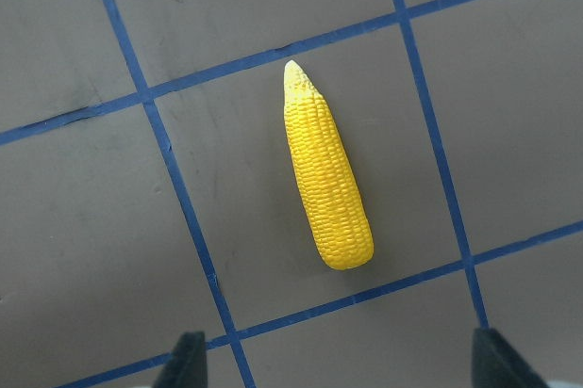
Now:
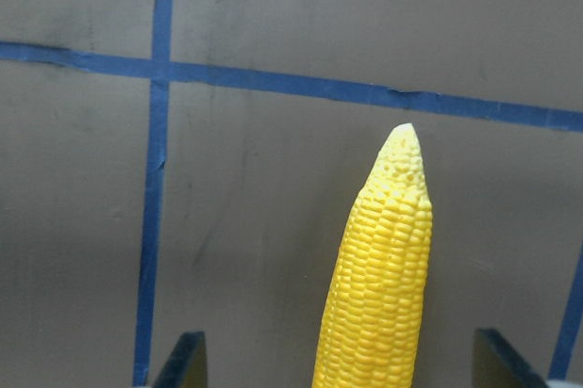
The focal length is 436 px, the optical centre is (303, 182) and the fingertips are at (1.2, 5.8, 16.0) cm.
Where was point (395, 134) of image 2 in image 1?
[286, 68]
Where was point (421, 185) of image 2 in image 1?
[311, 88]
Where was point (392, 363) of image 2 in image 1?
[340, 182]
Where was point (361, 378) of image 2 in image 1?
[328, 196]
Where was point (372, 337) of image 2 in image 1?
[323, 173]
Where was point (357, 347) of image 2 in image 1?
[318, 182]
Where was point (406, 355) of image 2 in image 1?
[345, 176]
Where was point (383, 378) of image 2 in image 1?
[339, 192]
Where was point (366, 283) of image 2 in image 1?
[307, 147]
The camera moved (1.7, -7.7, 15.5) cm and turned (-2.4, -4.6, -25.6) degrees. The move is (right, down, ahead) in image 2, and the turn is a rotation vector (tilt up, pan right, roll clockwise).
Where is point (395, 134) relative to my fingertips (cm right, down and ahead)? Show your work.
Same point in image 1: (286, 68)
Lens distortion: small
Without the rotation = (286, 68) rotated by (2.4, 4.6, 25.6) degrees = (376, 60)
Disparity in y = 60 − 134 = -74 px
Pixels from centre = 60 − 182 = -122 px
Depth = (focal length × move down − pixels from centre × move ahead) / disparity = (436 × (-7.7) − (-122) × 15.5) / (-74) = (-3357.2 − (-1891)) / (-74) = -1466.2 / (-74) = 19.8 cm
Right of the camera = (x − centre x) × depth / focal length = (395 − 303) × 19.8 / 436 = 4.2 cm
Down from the camera = (y − centre y) × depth / focal length = (134 − 182) × 19.8 / 436 = -2.2 cm
Offset = (right, down, depth) − fingertips = (4.2, -2.2, 19.8) − (1.2, 5.8, 16.0) = (3.0, -8.0, 3.8) cm
Between the fingers? no
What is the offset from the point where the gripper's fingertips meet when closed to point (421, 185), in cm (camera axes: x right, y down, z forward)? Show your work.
Same point in image 1: (311, 88)
Lens distortion: small
Without the rotation = (311, 88) rotated by (2.4, 4.6, 25.6) degrees = (390, 89)
Disparity in y = 89 − 185 = -96 px
Pixels from centre = 89 − 182 = -93 px
Depth = (focal length × move down − pixels from centre × move ahead) / disparity = (436 × (-7.7) − (-93) × 15.5) / (-96) = (-3357.2 − (-1441.5)) / (-96) = -1915.7 / (-96) = 20.0 cm
Right of the camera = (x − centre x) × depth / focal length = (421 − 303) × 20.0 / 436 = 5.4 cm
Down from the camera = (y − centre y) × depth / focal length = (185 − 182) × 20.0 / 436 = 0.1 cm
Offset = (right, down, depth) − fingertips = (5.4, 0.1, 20.0) − (1.2, 5.8, 16.0) = (4.2, -5.7, 4.0) cm
Between the fingers? no
